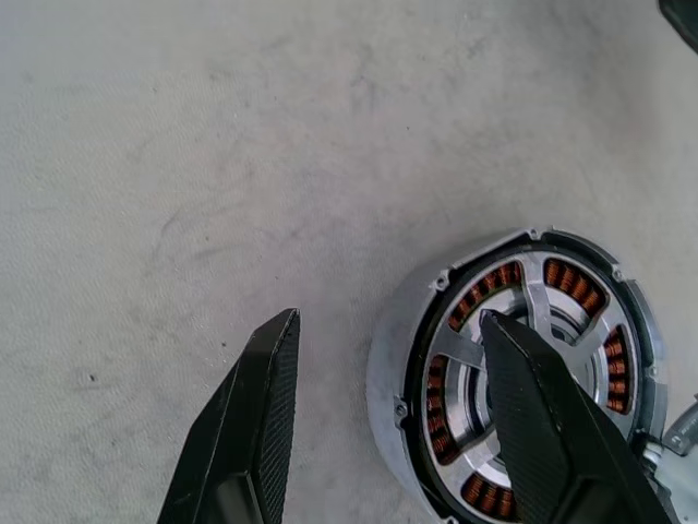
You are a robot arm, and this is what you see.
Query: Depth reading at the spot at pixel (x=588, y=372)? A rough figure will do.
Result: About 116 mm.
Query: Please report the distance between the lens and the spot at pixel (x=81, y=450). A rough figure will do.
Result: About 96 mm.
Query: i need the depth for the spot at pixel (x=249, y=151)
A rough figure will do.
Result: About 117 mm.
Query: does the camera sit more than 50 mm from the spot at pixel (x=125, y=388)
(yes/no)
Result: Yes.
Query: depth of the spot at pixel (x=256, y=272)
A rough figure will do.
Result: About 114 mm.
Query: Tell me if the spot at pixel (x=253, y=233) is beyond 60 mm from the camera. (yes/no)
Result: Yes.
